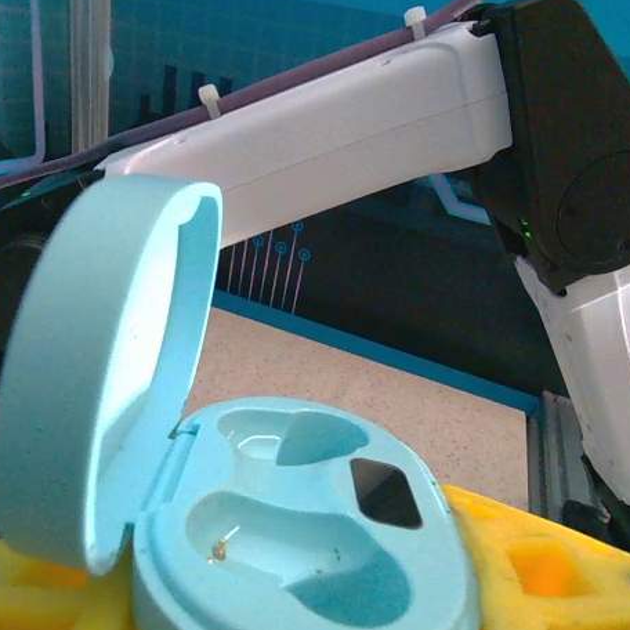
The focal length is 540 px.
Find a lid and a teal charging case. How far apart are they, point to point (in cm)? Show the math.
Lid: at (104, 347), depth ~ 4.5 cm
Teal charging case: at (288, 527), depth ~ 6.4 cm
Difference in the image plane ~ 2.7 cm
Depth difference = 6.4 - 4.5 = 1.9 cm
Distance = sqrt(difference in the image plane**2 + depth difference**2) = sqrt(2.7**2 + 1.9**2) = 3.3 cm
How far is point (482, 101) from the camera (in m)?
0.22
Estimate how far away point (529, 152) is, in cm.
22.1
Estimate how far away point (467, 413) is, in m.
0.65
